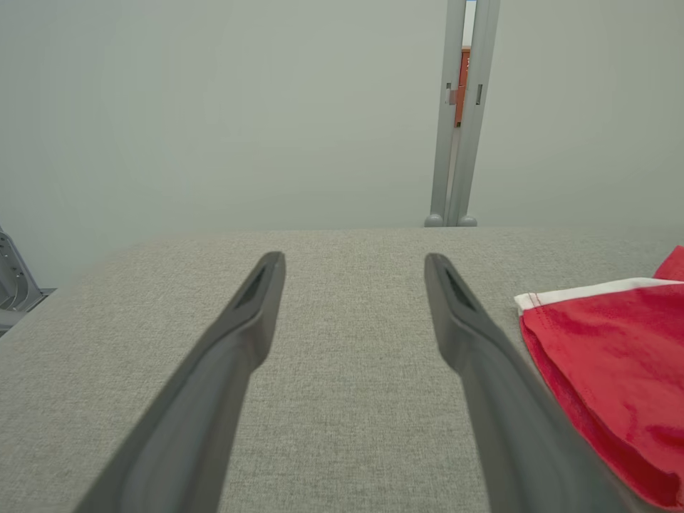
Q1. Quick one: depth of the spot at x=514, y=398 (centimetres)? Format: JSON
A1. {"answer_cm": 6.6}

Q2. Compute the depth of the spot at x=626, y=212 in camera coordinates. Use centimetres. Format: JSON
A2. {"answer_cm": 72.3}

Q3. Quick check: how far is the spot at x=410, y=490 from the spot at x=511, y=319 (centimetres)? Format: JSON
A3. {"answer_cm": 15.2}

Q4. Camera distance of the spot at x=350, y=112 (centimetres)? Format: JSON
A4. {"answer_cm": 64.8}

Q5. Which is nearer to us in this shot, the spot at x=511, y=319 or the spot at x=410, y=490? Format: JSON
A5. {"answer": "spot at x=410, y=490"}

